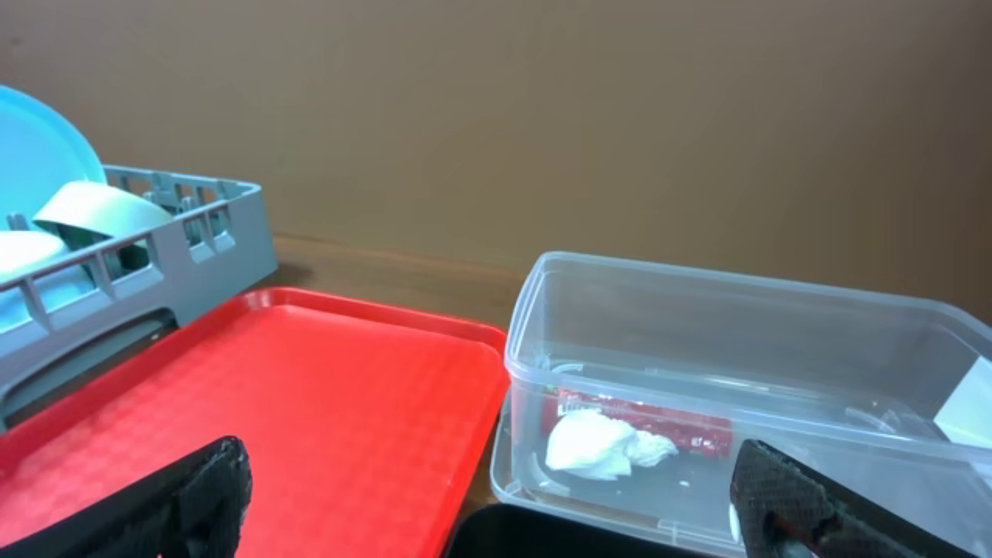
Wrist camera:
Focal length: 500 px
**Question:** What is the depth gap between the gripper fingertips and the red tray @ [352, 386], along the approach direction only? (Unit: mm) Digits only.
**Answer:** 260

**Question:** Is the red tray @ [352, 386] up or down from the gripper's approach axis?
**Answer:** down

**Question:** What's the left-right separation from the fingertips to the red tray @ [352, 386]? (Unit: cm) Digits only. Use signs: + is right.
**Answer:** -11.4

